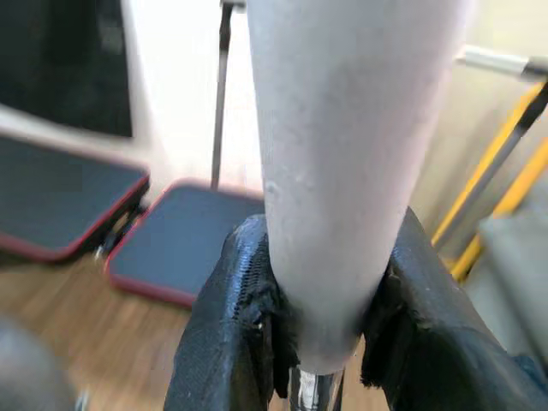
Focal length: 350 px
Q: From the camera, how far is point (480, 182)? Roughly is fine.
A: approx. 0.81 meters
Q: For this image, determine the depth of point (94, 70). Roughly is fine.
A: approx. 0.90 meters
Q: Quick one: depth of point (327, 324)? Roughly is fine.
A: approx. 0.07 meters
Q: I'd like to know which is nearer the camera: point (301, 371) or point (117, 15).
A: point (301, 371)
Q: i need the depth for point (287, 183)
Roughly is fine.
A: approx. 0.06 meters
